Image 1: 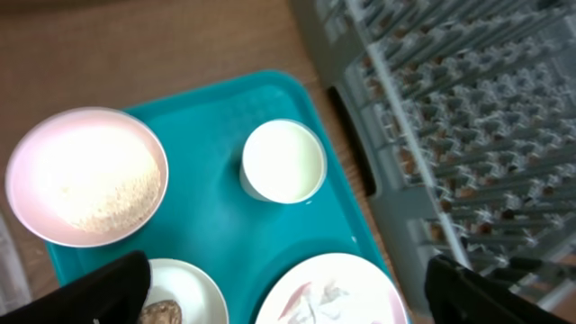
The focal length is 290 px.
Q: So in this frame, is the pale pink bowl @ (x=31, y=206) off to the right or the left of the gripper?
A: left
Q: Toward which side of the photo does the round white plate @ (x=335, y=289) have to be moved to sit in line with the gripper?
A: left
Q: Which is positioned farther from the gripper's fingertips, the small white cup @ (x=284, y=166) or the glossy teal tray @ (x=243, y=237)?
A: the glossy teal tray
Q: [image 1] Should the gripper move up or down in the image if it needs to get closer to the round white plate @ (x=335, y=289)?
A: down
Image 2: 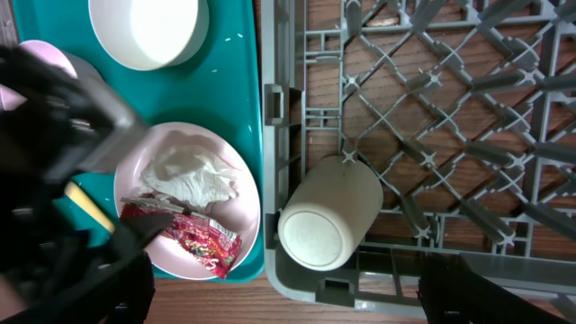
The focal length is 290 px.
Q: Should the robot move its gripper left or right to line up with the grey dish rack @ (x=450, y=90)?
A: right
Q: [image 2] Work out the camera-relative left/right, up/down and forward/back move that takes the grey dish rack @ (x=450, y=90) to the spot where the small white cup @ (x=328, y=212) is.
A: left 0.120 m, then down 0.099 m, then back 0.066 m
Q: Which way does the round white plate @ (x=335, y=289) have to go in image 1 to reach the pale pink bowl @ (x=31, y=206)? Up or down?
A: up
